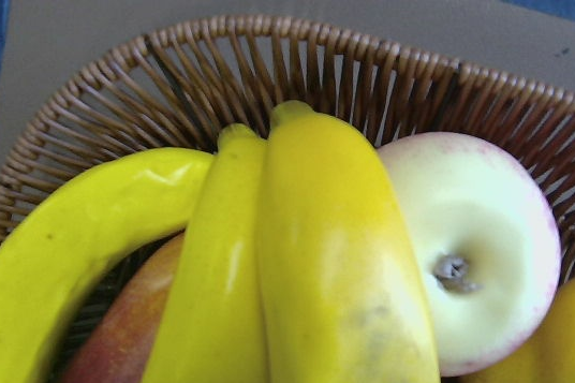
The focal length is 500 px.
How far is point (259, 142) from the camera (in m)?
0.161
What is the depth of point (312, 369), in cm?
10.7
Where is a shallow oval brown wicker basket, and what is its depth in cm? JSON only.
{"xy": [167, 88], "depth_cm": 18.9}
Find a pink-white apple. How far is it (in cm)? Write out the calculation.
Location: (482, 227)
Endpoints: (452, 133), (513, 350)
Span in the image = sqrt((513 - 452)^2 + (350 - 133)^2) = 225 px
True span ≈ 6.8 cm
Distance from the camera = focal length * true span / span in the image = 500 * 6.8 / 225 = 15.1 cm
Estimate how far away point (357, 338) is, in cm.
10.7
